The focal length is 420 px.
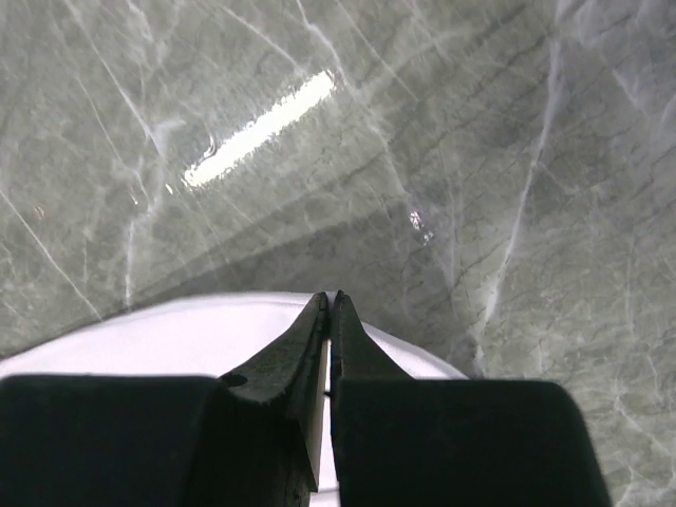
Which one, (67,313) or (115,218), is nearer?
(115,218)

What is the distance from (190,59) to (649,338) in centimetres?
23.9

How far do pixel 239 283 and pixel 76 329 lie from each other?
0.149 m

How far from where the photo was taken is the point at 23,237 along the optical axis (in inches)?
10.02

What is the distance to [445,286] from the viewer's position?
202 millimetres

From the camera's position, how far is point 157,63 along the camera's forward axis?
0.177 metres

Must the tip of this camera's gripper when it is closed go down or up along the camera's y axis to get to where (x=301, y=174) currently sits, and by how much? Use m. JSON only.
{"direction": "up", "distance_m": 0.053}

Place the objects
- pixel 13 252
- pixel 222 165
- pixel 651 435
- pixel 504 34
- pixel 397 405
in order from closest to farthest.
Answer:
pixel 397 405, pixel 504 34, pixel 222 165, pixel 651 435, pixel 13 252

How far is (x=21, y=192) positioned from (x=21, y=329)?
0.130 meters

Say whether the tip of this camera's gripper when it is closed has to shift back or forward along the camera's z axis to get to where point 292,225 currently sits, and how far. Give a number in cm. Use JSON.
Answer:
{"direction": "forward", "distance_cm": 5.5}

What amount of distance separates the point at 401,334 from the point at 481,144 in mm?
108

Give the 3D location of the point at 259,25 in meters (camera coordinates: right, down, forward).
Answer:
(-0.034, -0.088, 0.160)

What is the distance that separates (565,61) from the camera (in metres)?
0.143

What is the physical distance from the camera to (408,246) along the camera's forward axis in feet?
0.641

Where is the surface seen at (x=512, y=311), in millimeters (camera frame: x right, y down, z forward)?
(80, 29, 200)

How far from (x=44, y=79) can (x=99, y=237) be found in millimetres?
86

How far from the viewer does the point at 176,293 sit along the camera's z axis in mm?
248

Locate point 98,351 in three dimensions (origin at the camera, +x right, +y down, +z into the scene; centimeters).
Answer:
(-18.3, 7.4, 30.4)

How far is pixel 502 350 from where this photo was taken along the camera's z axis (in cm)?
21.4

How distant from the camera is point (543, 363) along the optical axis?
0.212 metres

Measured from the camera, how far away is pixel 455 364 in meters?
0.226

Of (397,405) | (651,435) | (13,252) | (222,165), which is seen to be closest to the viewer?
(397,405)

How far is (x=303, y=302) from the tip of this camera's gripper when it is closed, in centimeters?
8.3

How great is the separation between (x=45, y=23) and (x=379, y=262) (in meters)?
0.182

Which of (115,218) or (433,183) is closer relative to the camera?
(433,183)

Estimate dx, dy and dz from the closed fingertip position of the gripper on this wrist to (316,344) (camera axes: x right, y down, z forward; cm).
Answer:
(-0.2, 0.4, -4.8)

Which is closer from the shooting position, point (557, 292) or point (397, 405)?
point (397, 405)
